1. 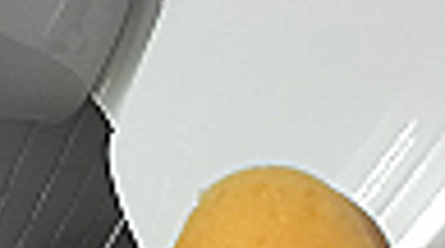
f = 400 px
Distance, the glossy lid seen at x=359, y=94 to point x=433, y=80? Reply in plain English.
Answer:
The distance separating the glossy lid seen at x=359, y=94 and point x=433, y=80 is roughly 44 mm.
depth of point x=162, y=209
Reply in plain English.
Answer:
Looking through the camera, point x=162, y=209 is about 377 mm away.
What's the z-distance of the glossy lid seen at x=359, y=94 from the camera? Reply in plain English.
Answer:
The camera sees the glossy lid seen at x=359, y=94 at a depth of 265 mm.
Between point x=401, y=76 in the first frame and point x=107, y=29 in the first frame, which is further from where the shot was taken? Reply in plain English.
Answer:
Of point x=107, y=29 in the first frame and point x=401, y=76 in the first frame, the one with the larger depth is point x=107, y=29 in the first frame.
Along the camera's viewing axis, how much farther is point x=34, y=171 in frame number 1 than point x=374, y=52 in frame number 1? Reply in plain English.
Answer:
Behind point x=374, y=52 in frame number 1, at a greater camera distance, sits point x=34, y=171 in frame number 1, by 547 mm.
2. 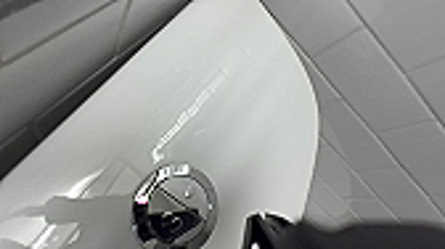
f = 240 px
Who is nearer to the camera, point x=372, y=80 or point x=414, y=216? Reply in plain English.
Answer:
Of point x=372, y=80 and point x=414, y=216, nearest the camera position is point x=372, y=80.
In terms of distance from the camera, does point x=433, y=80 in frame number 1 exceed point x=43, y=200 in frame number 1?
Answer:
no
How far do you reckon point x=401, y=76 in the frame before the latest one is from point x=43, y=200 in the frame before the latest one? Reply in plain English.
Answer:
Point x=401, y=76 in the frame before the latest one and point x=43, y=200 in the frame before the latest one sit about 810 mm from each other.
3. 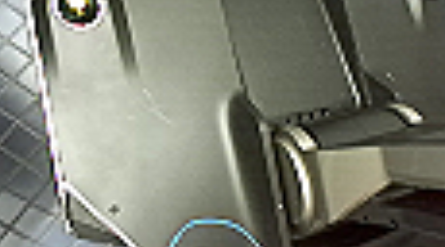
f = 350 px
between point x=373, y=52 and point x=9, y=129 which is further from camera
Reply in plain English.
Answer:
When point x=373, y=52 and point x=9, y=129 are compared by camera distance, the farther is point x=9, y=129.
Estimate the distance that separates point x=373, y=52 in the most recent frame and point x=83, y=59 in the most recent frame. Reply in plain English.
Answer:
Going straight from point x=373, y=52 in the most recent frame to point x=83, y=59 in the most recent frame covers 403 mm.
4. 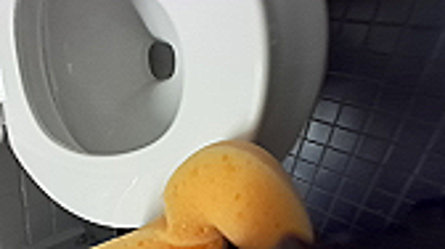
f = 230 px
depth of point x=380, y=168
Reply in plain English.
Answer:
Along the camera's viewing axis, point x=380, y=168 is 468 mm out.
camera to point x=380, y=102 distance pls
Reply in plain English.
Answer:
The camera sees point x=380, y=102 at a depth of 444 mm.
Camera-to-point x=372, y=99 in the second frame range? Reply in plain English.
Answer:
From where the picture was taken, point x=372, y=99 in the second frame is about 331 mm away.
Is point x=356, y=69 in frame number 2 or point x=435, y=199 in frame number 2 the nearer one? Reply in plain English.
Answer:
Of point x=356, y=69 in frame number 2 and point x=435, y=199 in frame number 2, nearest the camera position is point x=356, y=69 in frame number 2.
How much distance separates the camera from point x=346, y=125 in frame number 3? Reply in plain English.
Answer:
The distance from the camera to point x=346, y=125 in frame number 3 is 378 mm.
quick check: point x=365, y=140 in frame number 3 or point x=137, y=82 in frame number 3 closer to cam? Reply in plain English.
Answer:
Between point x=365, y=140 in frame number 3 and point x=137, y=82 in frame number 3, the lens is nearest to point x=365, y=140 in frame number 3.
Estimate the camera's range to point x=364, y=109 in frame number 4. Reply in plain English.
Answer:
The depth of point x=364, y=109 in frame number 4 is 461 mm.
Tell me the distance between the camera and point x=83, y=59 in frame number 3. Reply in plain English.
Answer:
In camera coordinates, point x=83, y=59 in frame number 3 has a depth of 398 mm.
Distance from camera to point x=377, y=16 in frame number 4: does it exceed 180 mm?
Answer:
yes
